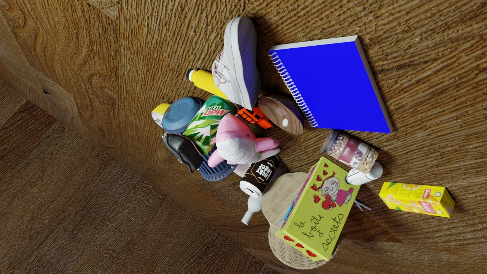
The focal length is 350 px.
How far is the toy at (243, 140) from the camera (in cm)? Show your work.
Opposite edges: (215, 143), (279, 143)
True size: about 16.2 cm
Size in pixels = 279 - 215 = 64 px
Depth = focal length * true size / size in pixels = 350 * 16.2 / 64 = 88.6 cm
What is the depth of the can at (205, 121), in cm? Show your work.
Opposite edges: (230, 102), (197, 149)
True size: about 14.6 cm
Size in pixels = sqrt((230 - 197)^2 + (149 - 102)^2) = 57 px
Depth = focal length * true size / size in pixels = 350 * 14.6 / 57 = 89.6 cm
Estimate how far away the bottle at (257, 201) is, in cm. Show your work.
Opposite edges: (278, 167), (244, 224)
True size: about 20.1 cm
Size in pixels = sqrt((278 - 244)^2 + (224 - 167)^2) = 66 px
Depth = focal length * true size / size in pixels = 350 * 20.1 / 66 = 106.6 cm
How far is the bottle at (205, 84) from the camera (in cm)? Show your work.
Opposite edges: (187, 78), (225, 95)
True size: about 9.8 cm
Size in pixels = sqrt((225 - 187)^2 + (95 - 78)^2) = 42 px
Depth = focal length * true size / size in pixels = 350 * 9.8 / 42 = 81.7 cm
